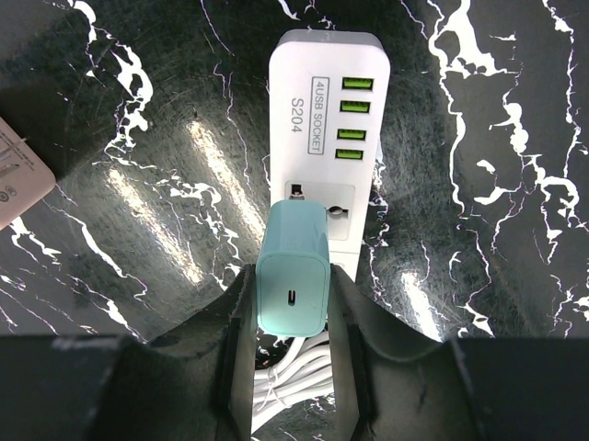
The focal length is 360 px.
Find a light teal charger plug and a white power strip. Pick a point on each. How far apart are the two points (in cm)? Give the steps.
Light teal charger plug: at (293, 271), depth ≈ 13.1 cm
White power strip: at (328, 73), depth ≈ 14.4 cm
Difference across the image ≈ 7.9 cm
Depth difference = 14.4 − 13.1 = 1.3 cm
Total distance = √(difference across the image² + depth difference²) = √(7.9² + 1.3²) = 8.0 cm
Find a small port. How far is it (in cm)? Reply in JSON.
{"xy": [346, 106], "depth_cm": 15.1}
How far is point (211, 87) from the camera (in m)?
0.181
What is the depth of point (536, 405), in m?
0.031
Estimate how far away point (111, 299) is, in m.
0.280
